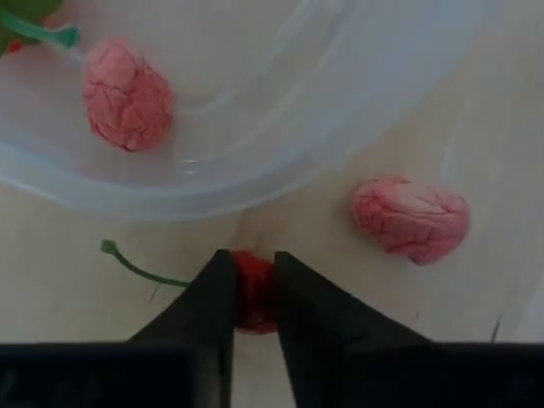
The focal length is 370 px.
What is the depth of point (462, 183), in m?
0.115
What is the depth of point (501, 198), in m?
0.115
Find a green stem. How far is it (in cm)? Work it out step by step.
Location: (64, 35)
Edge pixels: (0, 19), (78, 39)
Apparent span = sqrt((78 - 0)**2 + (39 - 19)**2) = 81 px
Physical span ~ 2.3 cm
Distance = focal length * physical span / apparent span = 370 * 2.3 / 81 = 10.5 cm
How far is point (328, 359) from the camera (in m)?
0.064
